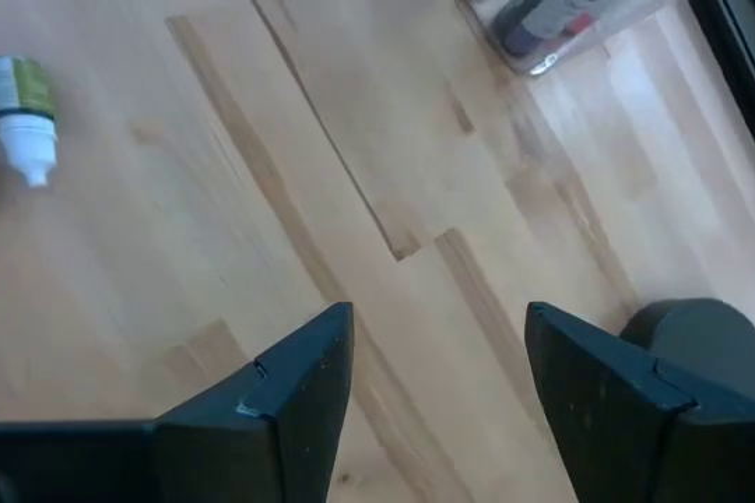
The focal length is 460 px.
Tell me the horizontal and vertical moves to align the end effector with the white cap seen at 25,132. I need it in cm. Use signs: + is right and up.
-15.3, +3.8

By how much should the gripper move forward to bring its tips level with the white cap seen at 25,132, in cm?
7.6

